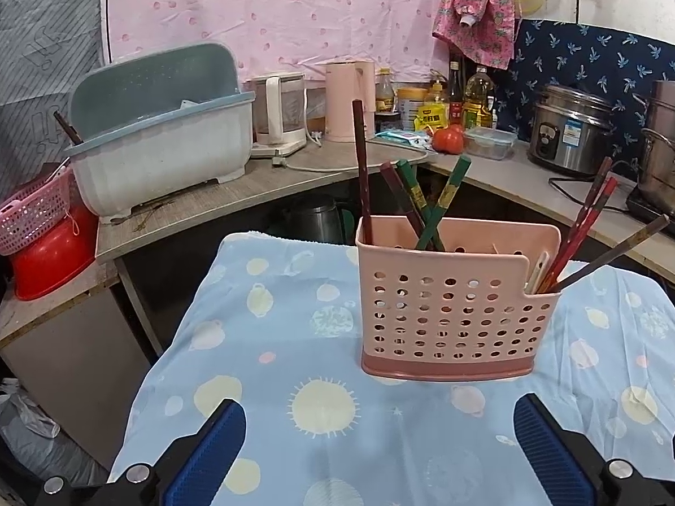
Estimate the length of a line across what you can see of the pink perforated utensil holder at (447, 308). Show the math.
True size ≈ 16.0 cm
Opposite edges: (454, 380), (459, 218)
Size in the image = √((459 - 454)² + (380 - 218)²) = 162 px
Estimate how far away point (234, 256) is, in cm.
49.7
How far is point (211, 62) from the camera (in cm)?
59.6
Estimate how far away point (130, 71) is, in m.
0.476
